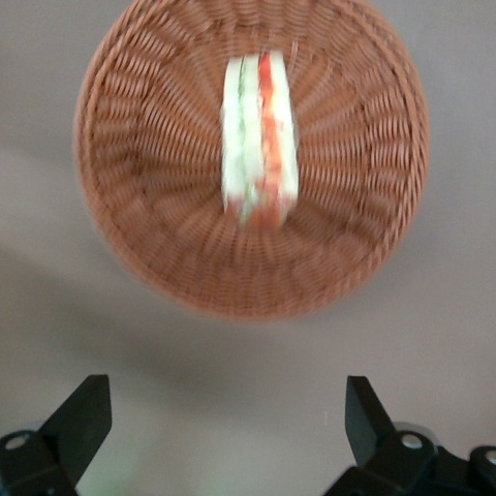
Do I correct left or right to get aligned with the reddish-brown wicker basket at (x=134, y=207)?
Left.
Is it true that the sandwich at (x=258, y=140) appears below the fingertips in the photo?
No.
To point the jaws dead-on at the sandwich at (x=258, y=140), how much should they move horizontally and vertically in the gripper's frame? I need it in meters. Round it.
To center the sandwich at (x=258, y=140) on the tool axis, the gripper moves 0.01 meters to the right and 0.11 meters up.
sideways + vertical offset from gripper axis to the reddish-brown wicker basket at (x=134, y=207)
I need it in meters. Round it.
Move 0.11 meters to the left and 0.06 meters up.
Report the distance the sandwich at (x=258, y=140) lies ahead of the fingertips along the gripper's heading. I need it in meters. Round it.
0.13 meters.
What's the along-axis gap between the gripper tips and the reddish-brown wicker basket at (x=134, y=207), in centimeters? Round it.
23 centimeters.
